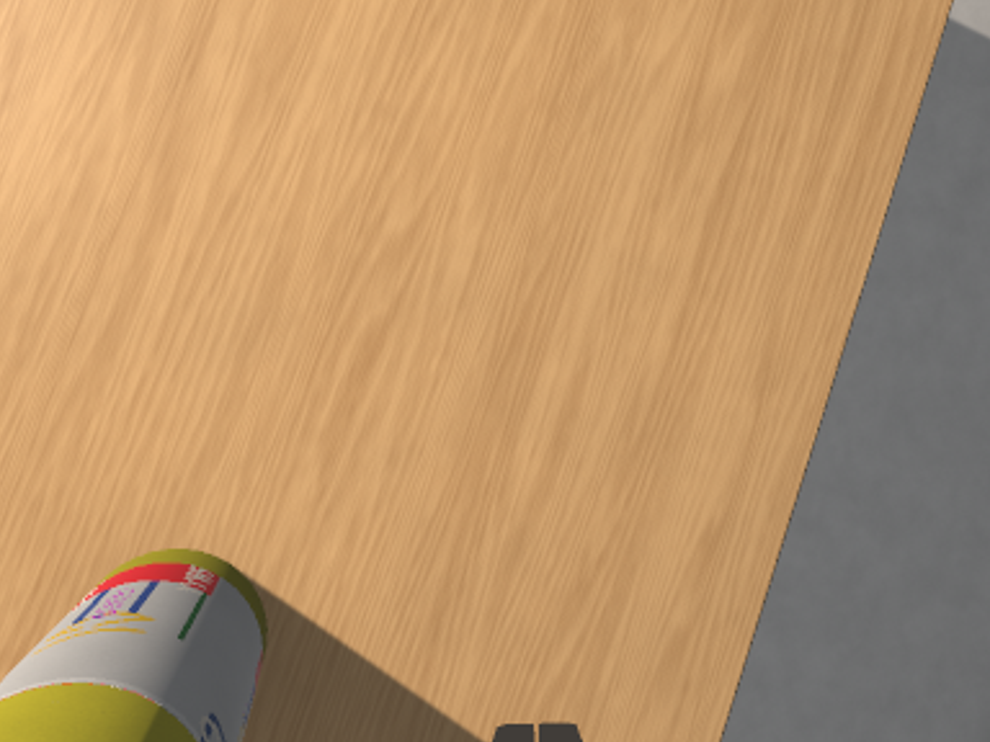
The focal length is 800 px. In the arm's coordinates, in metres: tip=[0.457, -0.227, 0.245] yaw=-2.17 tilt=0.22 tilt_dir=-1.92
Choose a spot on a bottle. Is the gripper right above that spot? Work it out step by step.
Bottle: at (112, 704)
Going straight down, the gripper lands at: (435, 506)
Offset right in the picture ≈ -0.071 m
Offset up in the picture ≈ -0.010 m
Picture right, in the arm's axes = (cos(yaw), sin(yaw)) = (cos(-2.17), sin(-2.17)) = (-0.564, -0.826)
Picture up, in the arm's axes = (-sin(yaw), cos(yaw)) = (0.826, -0.564)
Move = offset right × picture right + offset up × picture up = -0.071 × (-0.564, -0.826) + (-0.010) × (0.826, -0.564) = (0.032, 0.064) m
Target = tip + move = (0.457, -0.227) + (0.032, 0.064) = (0.489, -0.163) m
Distance to move = √(0.032² + 0.064²) = 0.072 m
Lined up (within 0.02 m)? 0.072 ≥ 0.02, so no
